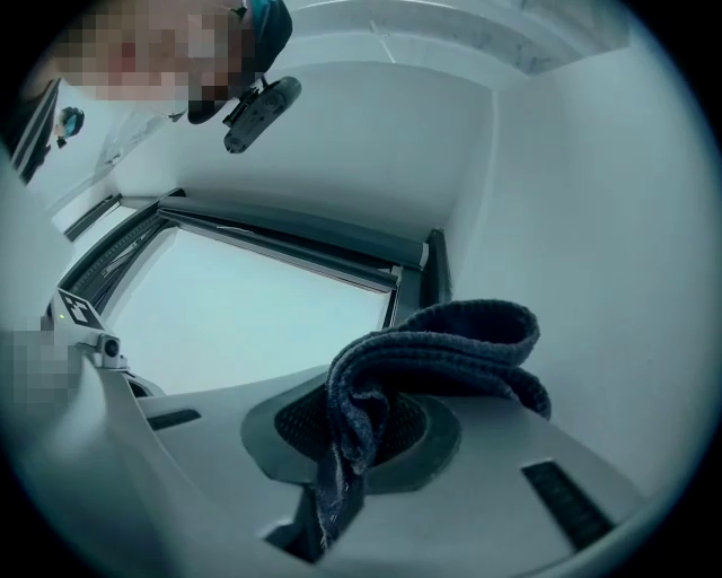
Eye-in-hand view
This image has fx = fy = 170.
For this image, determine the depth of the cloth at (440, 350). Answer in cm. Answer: I'd say 6.9cm.
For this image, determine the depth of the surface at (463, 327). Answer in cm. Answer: I'd say 7.6cm.
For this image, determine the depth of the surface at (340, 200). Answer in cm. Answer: I'd say 34.3cm.
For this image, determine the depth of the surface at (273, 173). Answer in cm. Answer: I'd say 32.6cm.
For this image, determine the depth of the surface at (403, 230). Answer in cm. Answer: I'd say 34.8cm.
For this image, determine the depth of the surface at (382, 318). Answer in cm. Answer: I'd say 32.2cm.
